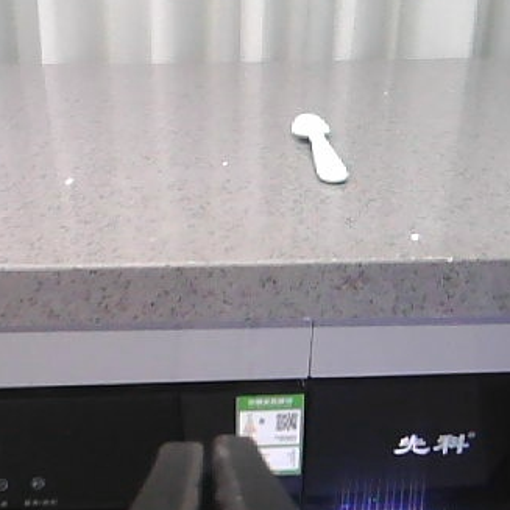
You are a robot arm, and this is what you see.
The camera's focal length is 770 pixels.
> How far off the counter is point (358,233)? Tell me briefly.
It's 0.0 cm up.
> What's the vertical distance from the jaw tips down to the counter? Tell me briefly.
The drop is 10.6 cm.
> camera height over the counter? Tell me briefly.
It's 18.9 cm up.
